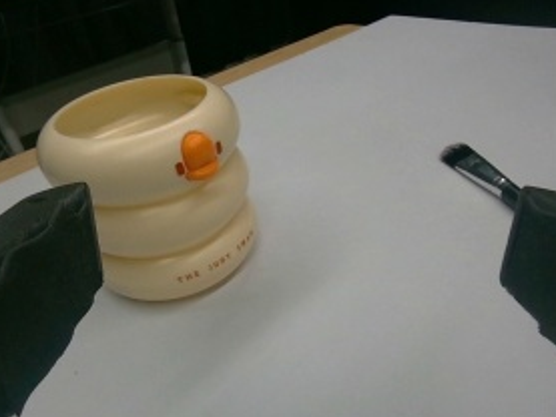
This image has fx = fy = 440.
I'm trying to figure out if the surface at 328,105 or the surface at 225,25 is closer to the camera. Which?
the surface at 328,105
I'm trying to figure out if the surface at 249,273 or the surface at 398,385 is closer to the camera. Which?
the surface at 398,385
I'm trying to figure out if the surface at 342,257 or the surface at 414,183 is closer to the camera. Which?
the surface at 342,257
